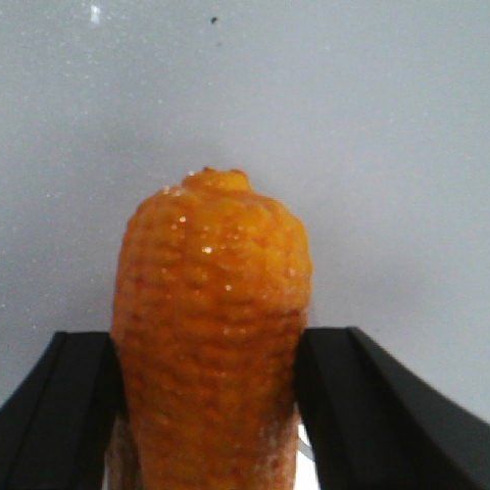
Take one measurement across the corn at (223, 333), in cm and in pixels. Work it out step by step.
True size: about 4.1 cm
Edge pixels: (112, 323), (298, 340)
Apparent size = sqrt((298 - 112)^2 + (340 - 323)^2) = 187 px
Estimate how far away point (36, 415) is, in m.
0.08
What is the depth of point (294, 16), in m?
0.15
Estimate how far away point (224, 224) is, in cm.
10.1
